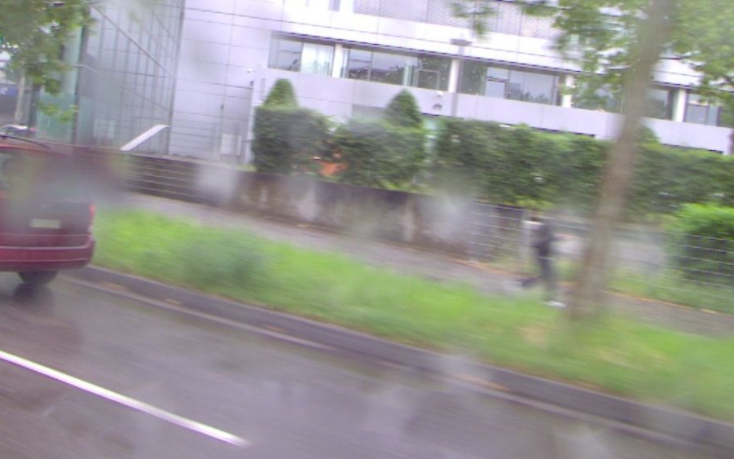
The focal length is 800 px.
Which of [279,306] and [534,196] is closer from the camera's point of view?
[279,306]

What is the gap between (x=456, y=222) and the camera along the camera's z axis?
18927 millimetres

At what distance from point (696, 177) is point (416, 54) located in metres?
32.7

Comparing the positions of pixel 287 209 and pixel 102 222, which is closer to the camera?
pixel 102 222

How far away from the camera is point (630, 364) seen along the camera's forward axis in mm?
7799

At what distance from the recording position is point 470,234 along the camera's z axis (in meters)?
18.7

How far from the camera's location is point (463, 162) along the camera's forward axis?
19310 mm

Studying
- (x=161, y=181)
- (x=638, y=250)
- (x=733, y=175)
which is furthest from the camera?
(x=161, y=181)

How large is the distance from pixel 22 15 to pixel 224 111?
34.7m

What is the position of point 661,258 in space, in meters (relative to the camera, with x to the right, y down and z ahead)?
(6.66, 0.60, 18.92)

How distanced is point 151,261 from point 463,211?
10.6 metres

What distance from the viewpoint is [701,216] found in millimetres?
16747

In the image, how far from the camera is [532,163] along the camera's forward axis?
65.1 ft

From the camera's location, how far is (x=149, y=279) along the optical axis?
363 inches

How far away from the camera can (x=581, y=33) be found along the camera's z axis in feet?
36.4

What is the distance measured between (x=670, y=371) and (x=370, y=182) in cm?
1368

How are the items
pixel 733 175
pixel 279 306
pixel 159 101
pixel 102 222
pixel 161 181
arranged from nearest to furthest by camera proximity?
pixel 102 222, pixel 279 306, pixel 733 175, pixel 161 181, pixel 159 101

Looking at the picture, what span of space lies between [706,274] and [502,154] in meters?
5.23

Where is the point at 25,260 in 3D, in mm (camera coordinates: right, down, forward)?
(-3051, 270, 6998)

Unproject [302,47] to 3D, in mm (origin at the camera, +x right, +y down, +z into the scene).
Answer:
(-4191, -11235, 50826)

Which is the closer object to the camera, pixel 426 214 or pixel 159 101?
pixel 426 214

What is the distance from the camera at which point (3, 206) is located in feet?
22.6

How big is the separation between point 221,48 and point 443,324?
43.0 m
